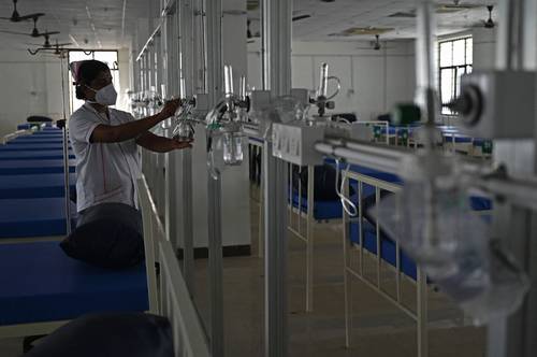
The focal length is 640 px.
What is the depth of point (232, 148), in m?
2.012
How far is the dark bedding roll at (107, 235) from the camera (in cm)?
248.8
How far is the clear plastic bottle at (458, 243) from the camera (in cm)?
64.9
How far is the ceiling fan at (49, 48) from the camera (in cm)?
405.5
